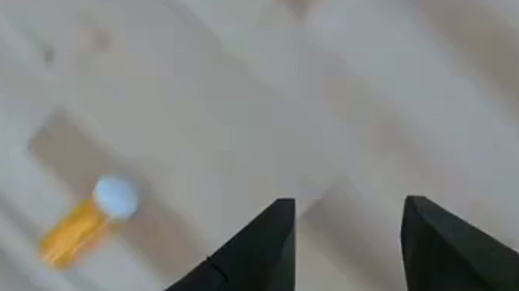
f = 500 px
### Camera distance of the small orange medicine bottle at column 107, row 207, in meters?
0.289 meters.

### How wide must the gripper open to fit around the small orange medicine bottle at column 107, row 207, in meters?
0.024 meters.

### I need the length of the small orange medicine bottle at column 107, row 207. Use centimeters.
6.6 centimeters.

